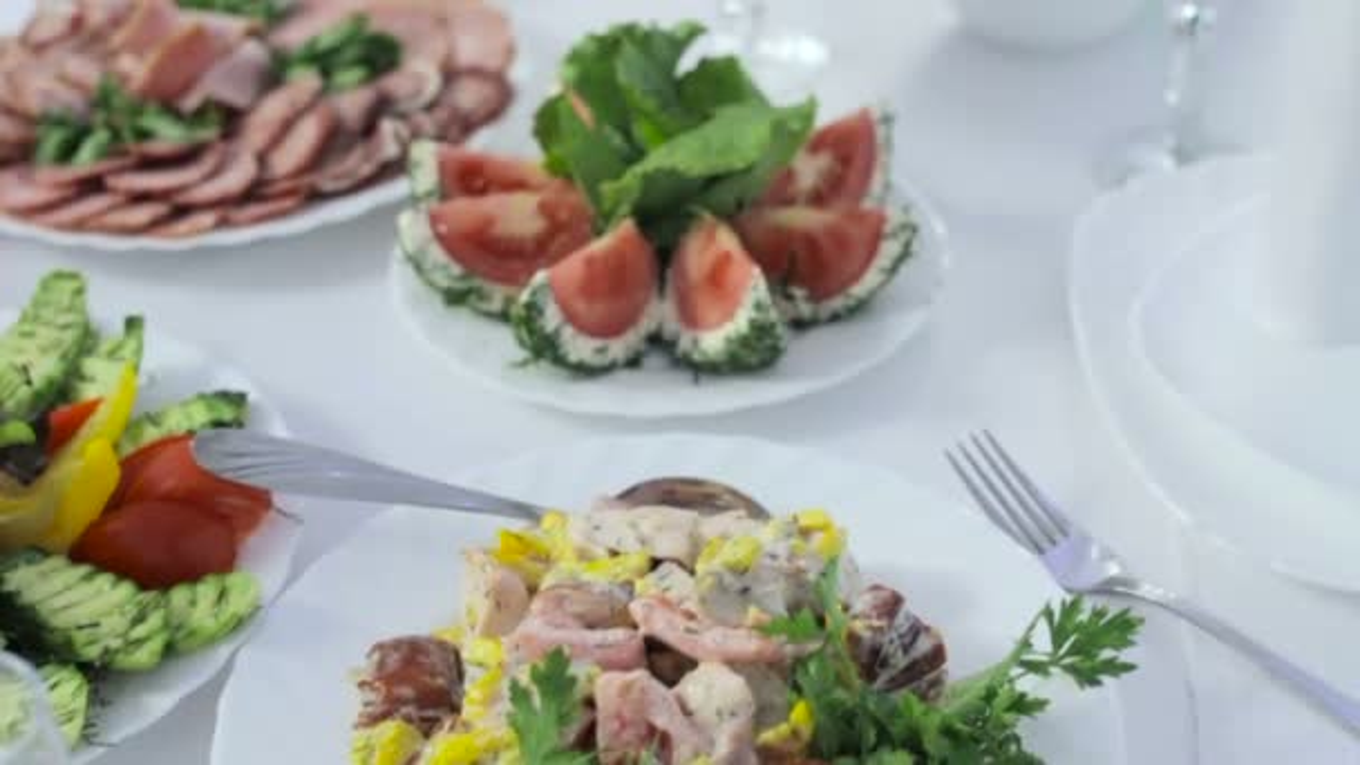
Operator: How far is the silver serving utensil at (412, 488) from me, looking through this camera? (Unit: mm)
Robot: It's 881 mm away.
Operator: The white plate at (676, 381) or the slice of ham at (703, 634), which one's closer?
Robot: The slice of ham, I think.
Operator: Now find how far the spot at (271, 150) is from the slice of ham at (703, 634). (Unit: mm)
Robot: Just about 413 mm.
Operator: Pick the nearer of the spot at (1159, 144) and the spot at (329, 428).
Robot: The spot at (329, 428) is closer to the camera.
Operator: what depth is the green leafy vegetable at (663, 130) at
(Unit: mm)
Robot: About 1006 mm.
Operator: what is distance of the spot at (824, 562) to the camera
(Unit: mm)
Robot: Approximately 806 mm.
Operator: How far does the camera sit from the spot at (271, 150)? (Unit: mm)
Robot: Roughly 1102 mm from the viewpoint.
